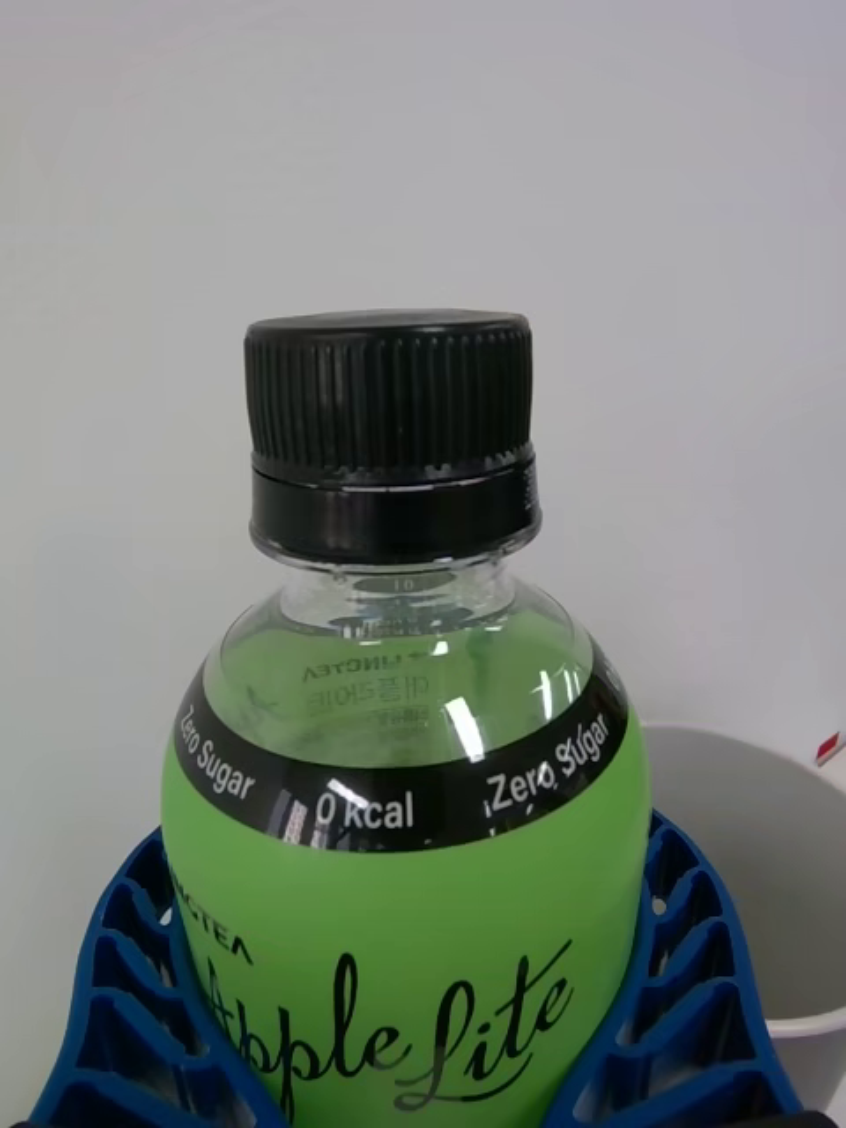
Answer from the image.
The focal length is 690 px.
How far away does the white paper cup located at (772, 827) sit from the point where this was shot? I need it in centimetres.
43.1 cm.
